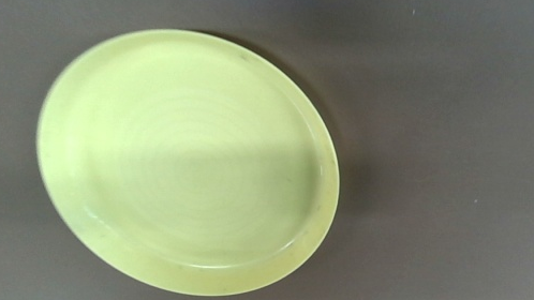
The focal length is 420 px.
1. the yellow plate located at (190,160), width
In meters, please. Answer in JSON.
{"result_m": 0.191}
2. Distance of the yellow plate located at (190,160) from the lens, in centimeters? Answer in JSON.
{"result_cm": 27.1}
